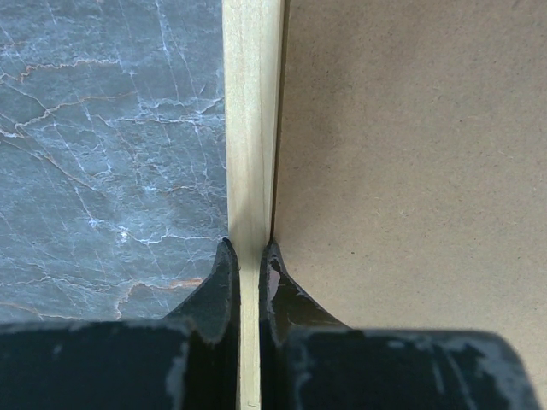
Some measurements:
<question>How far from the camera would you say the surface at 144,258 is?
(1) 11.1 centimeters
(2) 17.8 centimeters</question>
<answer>2</answer>
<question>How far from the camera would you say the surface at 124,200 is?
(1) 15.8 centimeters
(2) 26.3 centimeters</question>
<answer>1</answer>
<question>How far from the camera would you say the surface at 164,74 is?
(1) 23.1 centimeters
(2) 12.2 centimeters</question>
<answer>2</answer>
